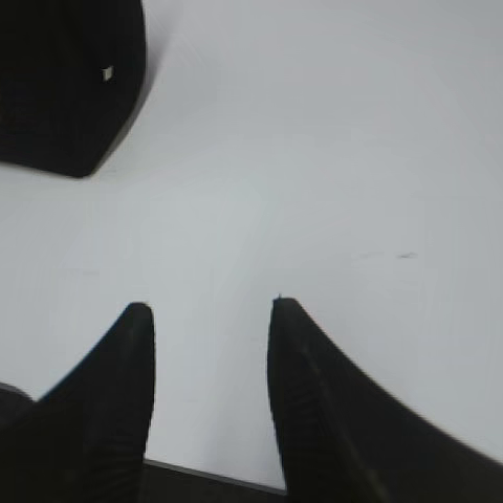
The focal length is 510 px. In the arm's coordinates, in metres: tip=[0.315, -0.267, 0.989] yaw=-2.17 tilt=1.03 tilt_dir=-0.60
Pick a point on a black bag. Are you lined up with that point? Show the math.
Black bag: pixel (43, 99)
Where the gripper would land if lowered straight down: (205, 489)
Gap right in the picture ≈ -0.124 m
Gap up in the picture ≈ 0.267 m
Picture right, in the arm's axes = (cos(yaw), sin(yaw)) = (cos(-2.17), sin(-2.17)) = (-0.564, -0.826)
Picture up, in the arm's axes = (-sin(yaw), cos(yaw)) = (0.826, -0.564)
Move = gap right × picture right + gap up × picture up = -0.124 × (-0.564, -0.826) + 0.267 × (0.826, -0.564) = (0.290, -0.048) m
Target = tip + move = (0.315, -0.267) + (0.290, -0.048) = (0.605, -0.315) m
Length of the move = √(0.290² + (-0.048)²) = 0.294 m
Lined up (within 0.02 m)? 0.294 ≥ 0.02, so no
